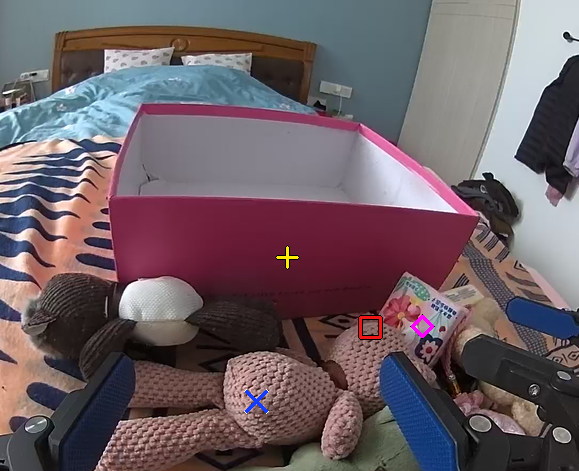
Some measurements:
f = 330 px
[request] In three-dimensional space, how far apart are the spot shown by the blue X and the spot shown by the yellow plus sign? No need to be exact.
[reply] roughly 10 cm
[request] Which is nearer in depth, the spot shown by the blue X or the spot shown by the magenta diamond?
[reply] the spot shown by the blue X
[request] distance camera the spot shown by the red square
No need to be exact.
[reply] roughly 18 cm
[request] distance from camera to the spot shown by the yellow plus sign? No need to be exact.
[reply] roughly 21 cm
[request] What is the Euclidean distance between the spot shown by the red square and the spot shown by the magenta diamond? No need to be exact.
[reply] roughly 5 cm
